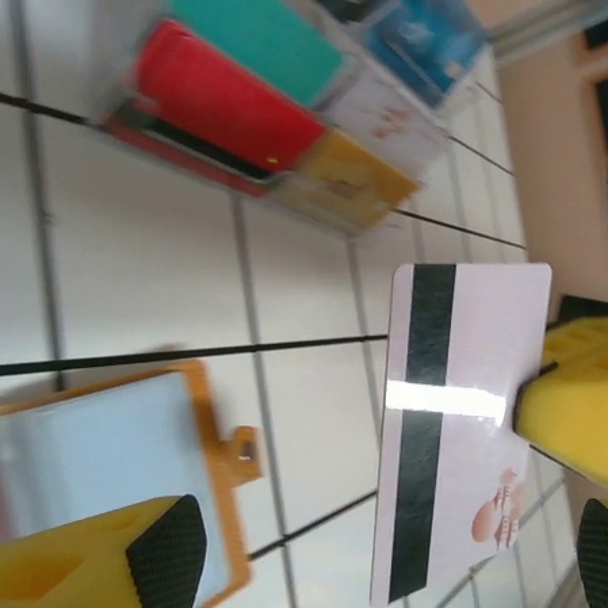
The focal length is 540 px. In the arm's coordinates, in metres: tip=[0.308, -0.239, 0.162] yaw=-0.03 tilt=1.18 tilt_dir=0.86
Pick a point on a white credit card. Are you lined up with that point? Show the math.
White credit card: pixel (461, 408)
Where the gripper would land if lowered straight down: (13, 519)
Offset right in the picture ≈ 0.038 m
Offset up in the picture ≈ 0.027 m
Picture right, in the arm's axes = (cos(yaw), sin(yaw)) = (cos(-0.03), sin(-0.03)) = (1.000, -0.030)
Picture up, in the arm's axes = (-sin(yaw), cos(yaw)) = (0.030, 1.000)
Move = offset right × picture right + offset up × picture up = 0.038 × (1.000, -0.030) + 0.027 × (0.030, 1.000) = (0.039, 0.026) m
New position = tip + move = (0.308, -0.239) + (0.039, 0.026) = (0.347, -0.213) m
Distance to move = √(0.039² + 0.026²) = 0.047 m
Lined up (within 0.02 m)? 0.047 ≥ 0.02, so no
